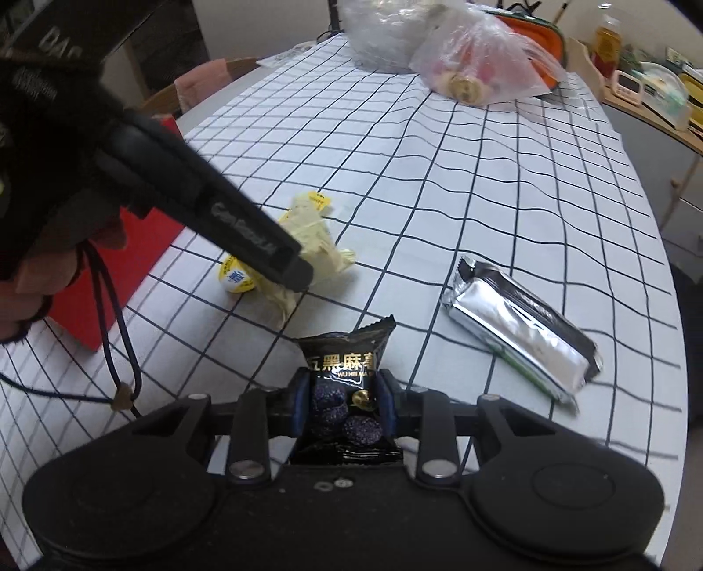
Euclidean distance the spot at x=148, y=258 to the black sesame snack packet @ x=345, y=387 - 246 millimetres
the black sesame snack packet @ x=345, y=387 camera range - 130 millimetres
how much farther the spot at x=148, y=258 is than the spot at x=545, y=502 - 229 millimetres
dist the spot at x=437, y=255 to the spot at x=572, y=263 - 118 millimetres
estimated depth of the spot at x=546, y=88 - 312 millimetres
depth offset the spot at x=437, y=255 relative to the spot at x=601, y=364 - 74 millimetres
